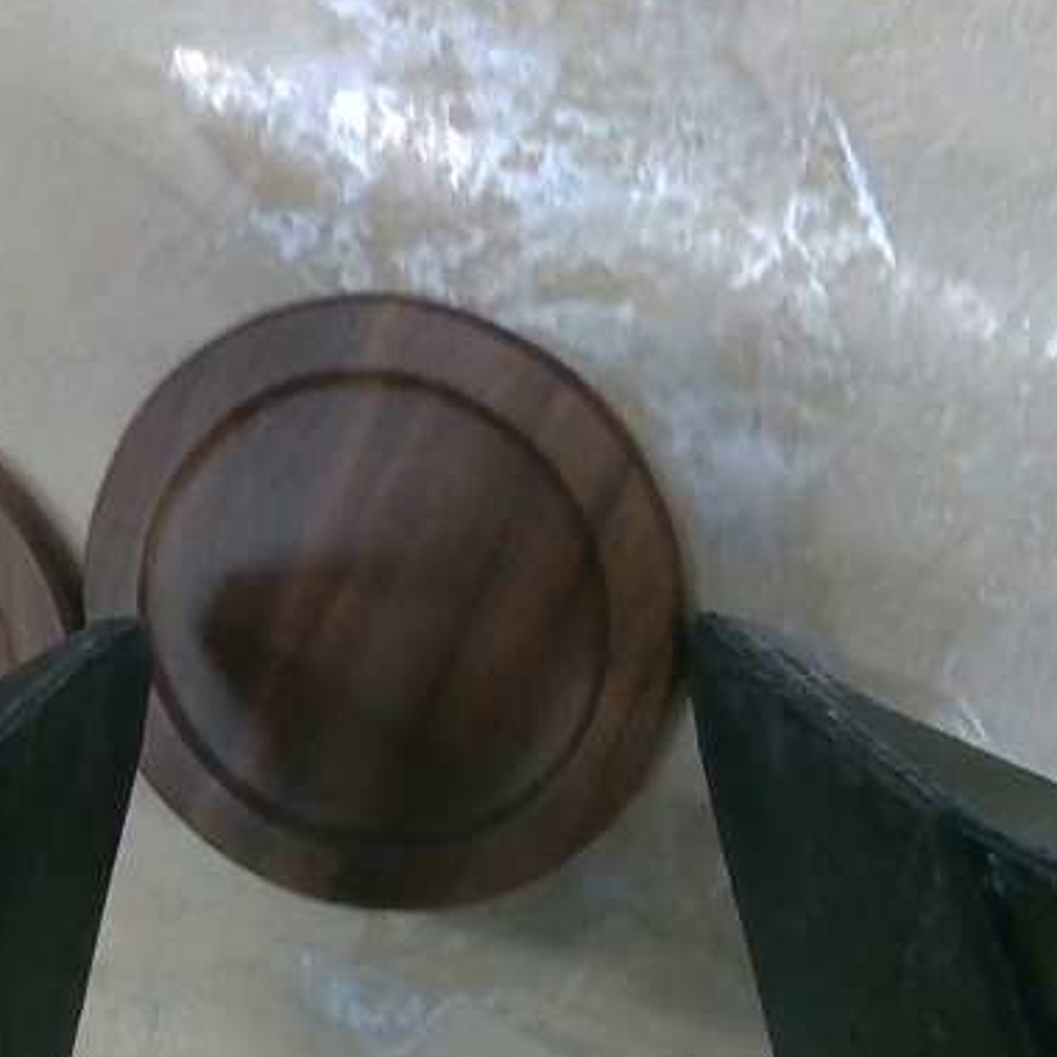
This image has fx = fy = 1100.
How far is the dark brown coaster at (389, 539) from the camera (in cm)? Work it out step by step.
Physical size ≈ 8.8 cm
Opposite edges: (290, 310), (495, 894)
Size in pixels = √((495 - 290)² + (894 - 310)²) = 619 px
Depth = focal length · physical size / size in pixels = 1100 · 8.8 / 619 = 15.6 cm
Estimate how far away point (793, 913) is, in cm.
10.9
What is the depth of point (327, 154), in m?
0.157
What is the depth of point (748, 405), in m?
0.147
